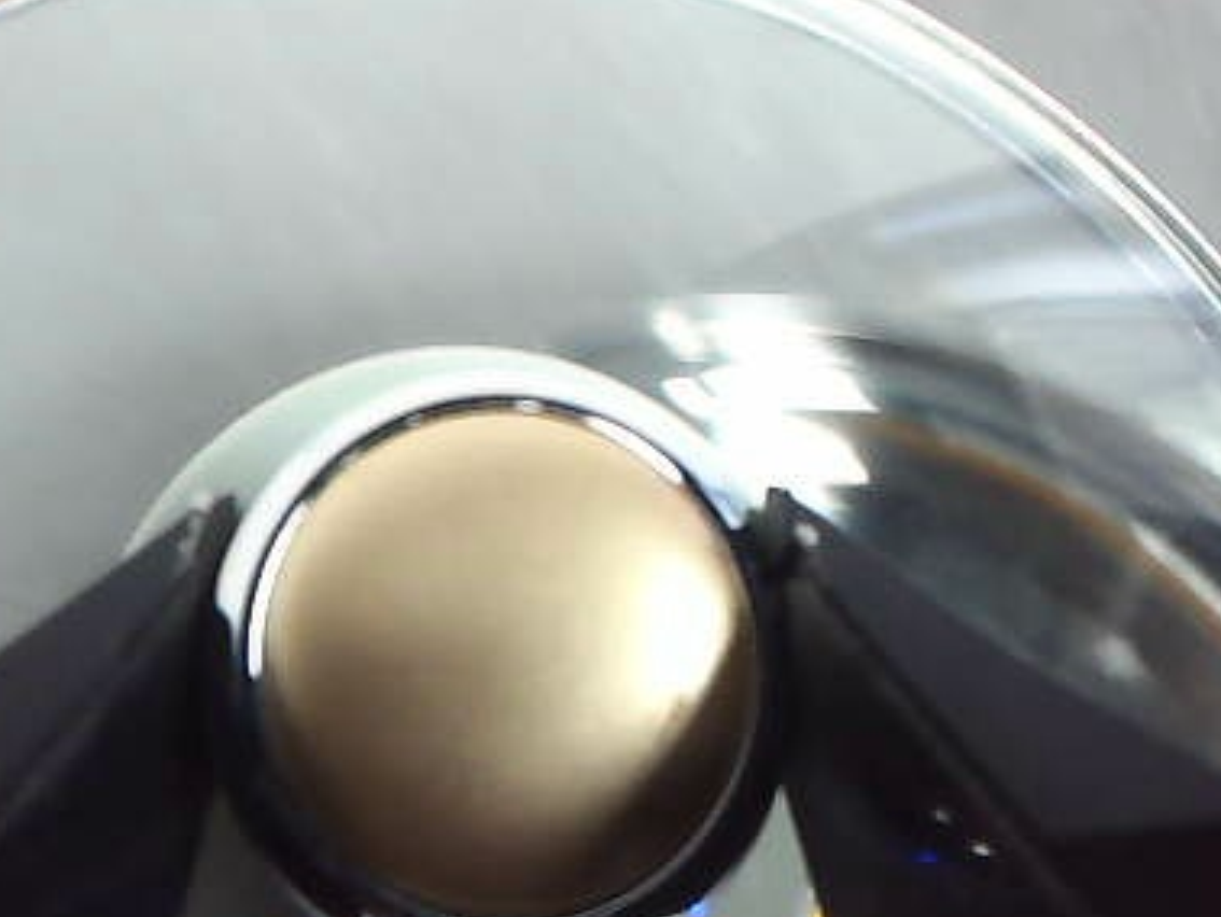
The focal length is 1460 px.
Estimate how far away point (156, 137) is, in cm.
57.9
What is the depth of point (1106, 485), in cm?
27.1
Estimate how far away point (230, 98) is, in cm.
59.1
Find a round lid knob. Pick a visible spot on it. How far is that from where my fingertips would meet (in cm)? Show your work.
Where the fingertips would meet: pixel (495, 540), depth ≈ 13.3 cm
Round lid knob: pixel (511, 644), depth ≈ 8.5 cm
Ahead = object depth − fingertip depth = 8.5 − 13.3 = -4.8 cm
Right of the fingertips ≈ 0.1 cm
Down from the fingertips ≈ -0.4 cm
Straight-line distance = √(ahead² + right² + down²) = √((-4.8)² + 0.1² + (-0.4)²) = 4.8 cm
